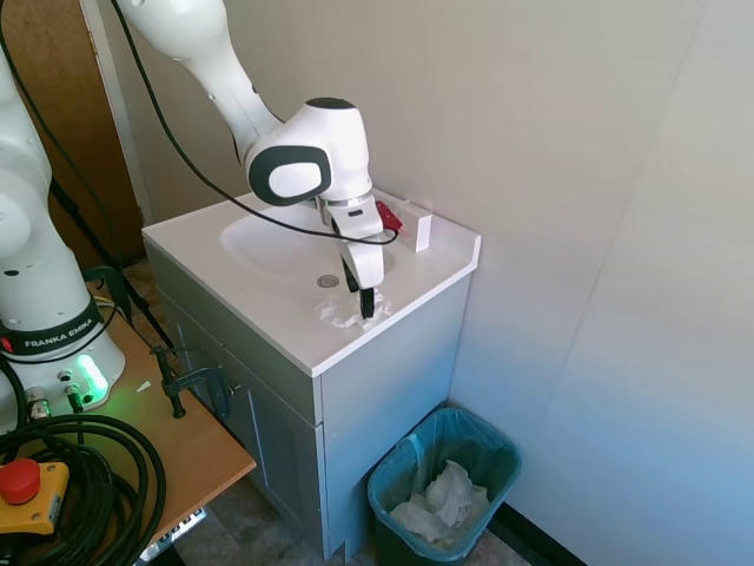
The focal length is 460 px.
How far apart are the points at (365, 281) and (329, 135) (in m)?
0.21
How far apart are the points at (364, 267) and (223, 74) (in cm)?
32.5
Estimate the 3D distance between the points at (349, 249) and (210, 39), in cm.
30.6
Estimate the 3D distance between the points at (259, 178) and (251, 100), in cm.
14.0
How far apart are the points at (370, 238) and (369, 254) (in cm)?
2.2
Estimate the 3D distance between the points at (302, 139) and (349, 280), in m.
0.30
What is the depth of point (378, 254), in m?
0.67
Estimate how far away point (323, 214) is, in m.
0.70
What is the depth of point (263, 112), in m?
0.69
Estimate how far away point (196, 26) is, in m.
0.50
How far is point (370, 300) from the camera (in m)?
0.76
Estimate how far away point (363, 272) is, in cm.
67.5
